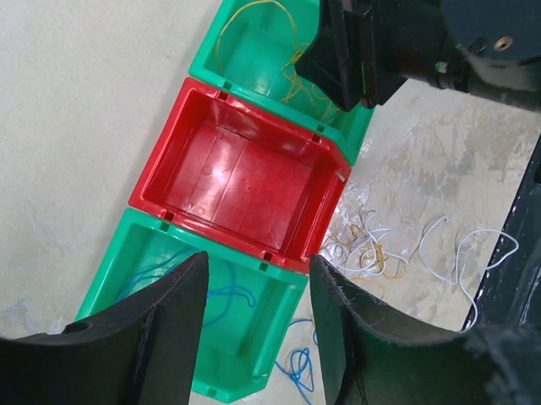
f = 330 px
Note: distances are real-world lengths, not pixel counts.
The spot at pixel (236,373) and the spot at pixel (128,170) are 9 inches apart.
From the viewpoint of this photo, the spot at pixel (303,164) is 15 inches away.
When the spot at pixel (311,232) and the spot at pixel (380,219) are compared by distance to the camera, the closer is the spot at pixel (311,232).
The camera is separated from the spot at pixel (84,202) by 13 inches.
